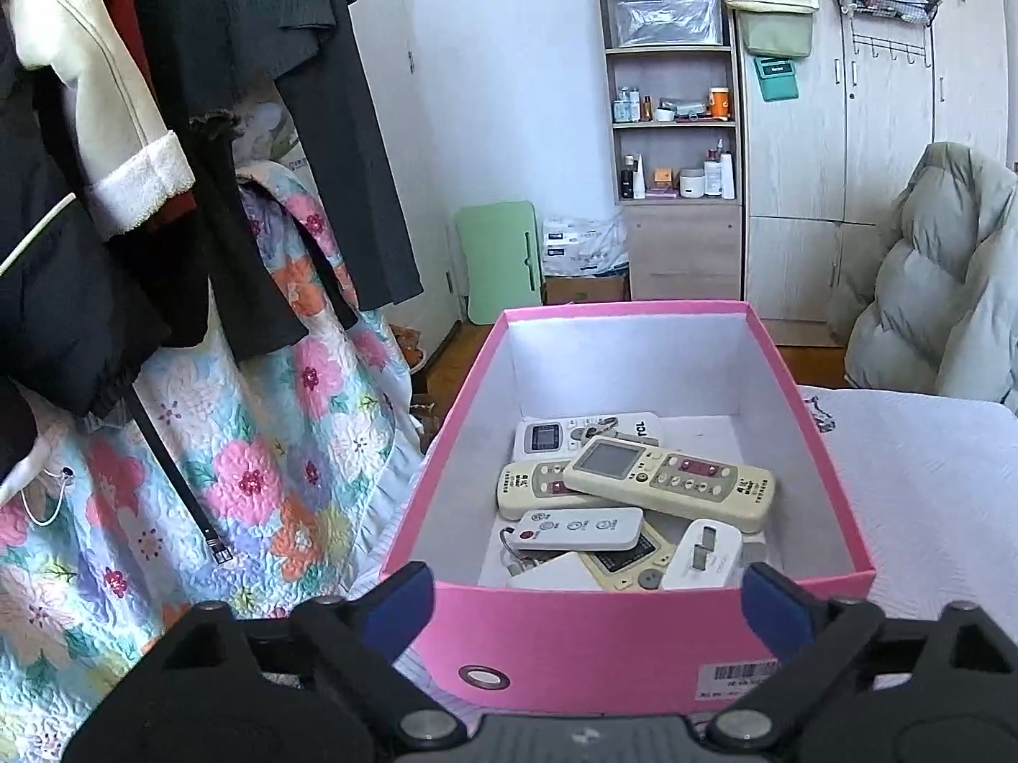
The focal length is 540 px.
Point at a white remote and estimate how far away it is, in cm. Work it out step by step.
Location: (545, 531)
Edge pixels: (510, 532), (641, 528)
Size in the image = √((641 - 510)² + (532 - 528)²) = 131 px
Physical size ≈ 8.7 cm
Depth = focal length · physical size / size in the image = 540 · 8.7 / 131 = 35.9 cm
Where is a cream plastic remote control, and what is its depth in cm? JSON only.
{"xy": [653, 478], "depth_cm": 35.1}
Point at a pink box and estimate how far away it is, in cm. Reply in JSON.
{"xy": [701, 364], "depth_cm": 44.1}
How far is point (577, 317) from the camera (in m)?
0.43
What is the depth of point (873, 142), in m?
1.52
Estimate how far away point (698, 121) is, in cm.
171.2
